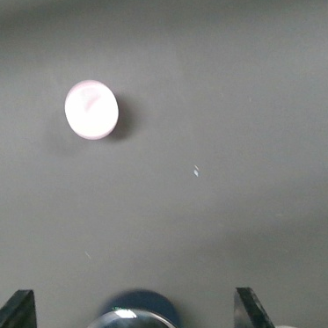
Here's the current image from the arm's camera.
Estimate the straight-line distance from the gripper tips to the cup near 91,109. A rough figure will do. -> About 395 millimetres straight-line.
